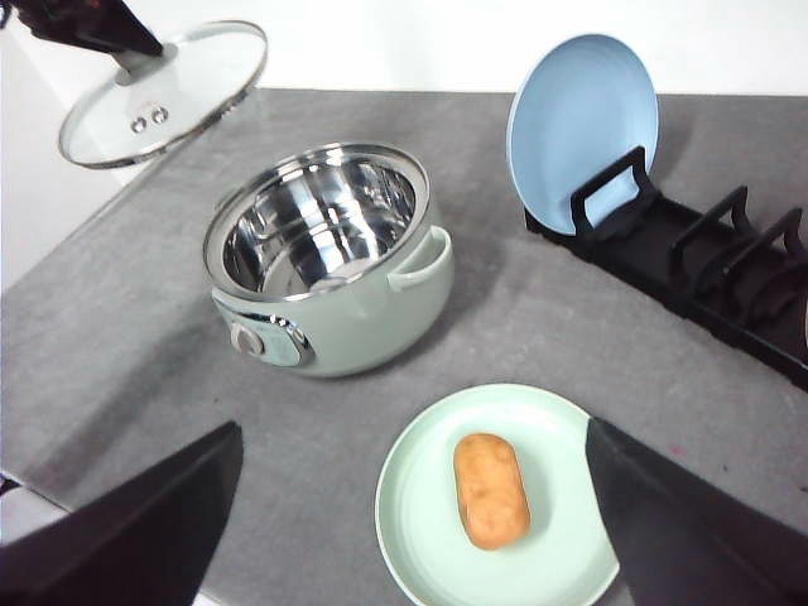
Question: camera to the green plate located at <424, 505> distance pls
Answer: 47.8 cm

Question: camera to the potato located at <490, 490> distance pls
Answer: 42.3 cm

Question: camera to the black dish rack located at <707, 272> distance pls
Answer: 54.5 cm

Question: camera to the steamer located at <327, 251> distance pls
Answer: 66.3 cm

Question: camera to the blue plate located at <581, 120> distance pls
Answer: 61.6 cm

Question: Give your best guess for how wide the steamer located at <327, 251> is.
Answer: 22.2 cm

